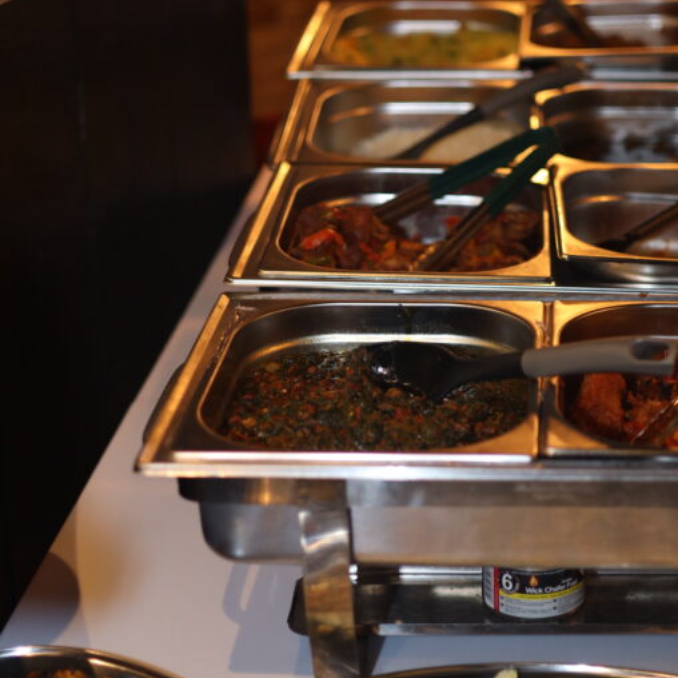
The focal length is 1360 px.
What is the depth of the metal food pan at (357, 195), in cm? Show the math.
Edges: (234, 244), (550, 248)
True size ≈ 34.9 cm
Size in the image = sqrt((550 - 234)^2 + (248 - 244)^2) = 316 px
Distance = focal length * true size / size in the image = 1360 * 34.9 / 316 = 150.2 cm
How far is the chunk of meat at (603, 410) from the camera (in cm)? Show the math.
Edges: (600, 373), (600, 436)
True size ≈ 5.2 cm
Size in the image = 436 - 373 = 63 px
Distance = focal length * true size / size in the image = 1360 * 5.2 / 63 = 112.3 cm
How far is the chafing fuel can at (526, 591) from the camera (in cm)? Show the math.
Edges: (481, 593), (584, 596)
True size ≈ 8.0 cm
Size in the image = sqrt((584 - 481)^2 + (596 - 593)^2) = 103 px
Distance = focal length * true size / size in the image = 1360 * 8.0 / 103 = 105.6 cm
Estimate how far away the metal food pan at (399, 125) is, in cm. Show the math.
Edges: (282, 123), (529, 125)
True size ≈ 37.5 cm
Size in the image = sqrt((529 - 282)^2 + (125 - 123)^2) = 247 px
Distance = focal length * true size / size in the image = 1360 * 37.5 / 247 = 206.5 cm
